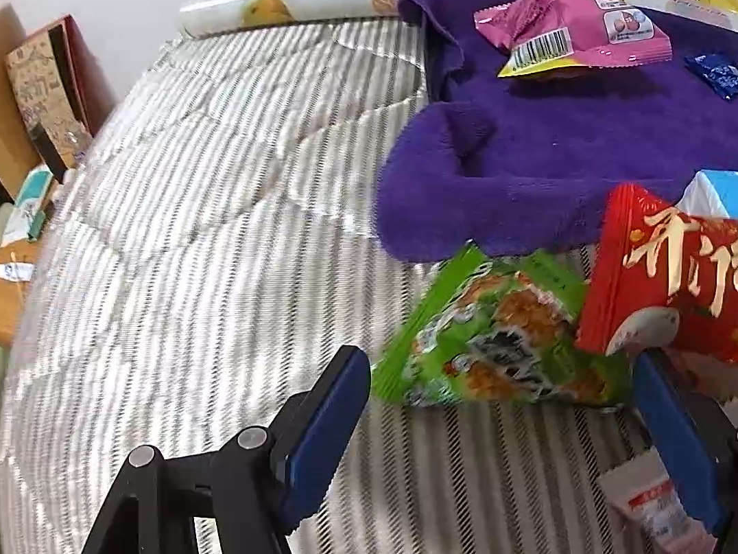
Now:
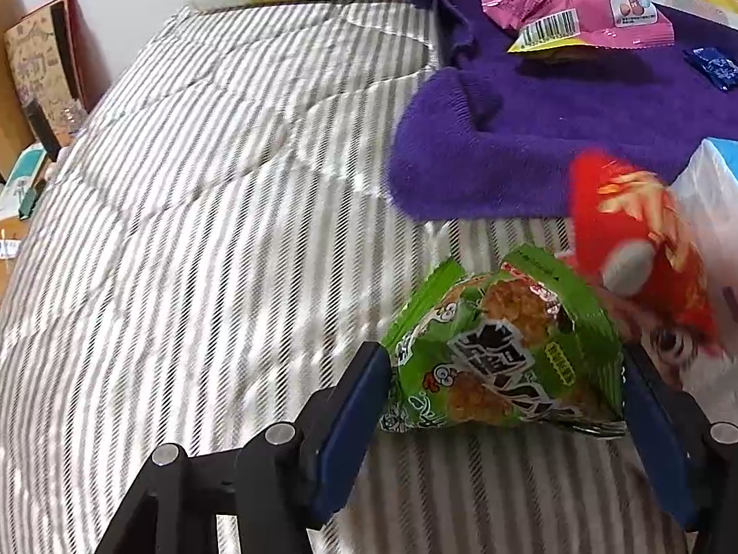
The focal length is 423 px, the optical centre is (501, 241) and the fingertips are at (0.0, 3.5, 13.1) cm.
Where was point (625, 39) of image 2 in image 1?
[621, 56]
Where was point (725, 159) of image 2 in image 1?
[719, 194]
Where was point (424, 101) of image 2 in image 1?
[411, 142]
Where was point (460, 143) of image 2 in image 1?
[446, 187]
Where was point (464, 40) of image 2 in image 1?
[455, 64]
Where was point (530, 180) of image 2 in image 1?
[518, 219]
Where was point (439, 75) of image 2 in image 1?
[427, 110]
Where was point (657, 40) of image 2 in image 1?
[654, 56]
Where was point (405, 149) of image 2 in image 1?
[391, 194]
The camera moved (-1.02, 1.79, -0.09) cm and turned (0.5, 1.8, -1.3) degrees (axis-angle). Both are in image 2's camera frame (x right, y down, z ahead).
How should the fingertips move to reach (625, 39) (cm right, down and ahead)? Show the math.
In image 1: (621, 56)
Lens distortion: too large to triangulate
Depth ≈ 22.5 cm
Right of the camera ≈ 7.4 cm
Down from the camera ≈ -12.2 cm
Offset = (right, down, depth) - fingertips = (7.4, -12.2, 22.5) - (0.0, 3.5, 13.1) = (7.4, -15.7, 9.4) cm
If I closed now, would that point be between the fingertips? no
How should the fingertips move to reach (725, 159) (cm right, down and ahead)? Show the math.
In image 1: (719, 194)
Lens distortion: too large to triangulate
Depth ≈ 15.0 cm
Right of the camera ≈ 9.0 cm
Down from the camera ≈ -3.3 cm
Offset = (right, down, depth) - fingertips = (9.0, -3.3, 15.0) - (0.0, 3.5, 13.1) = (9.0, -6.8, 1.9) cm
If I closed now, would that point be between the fingertips? no
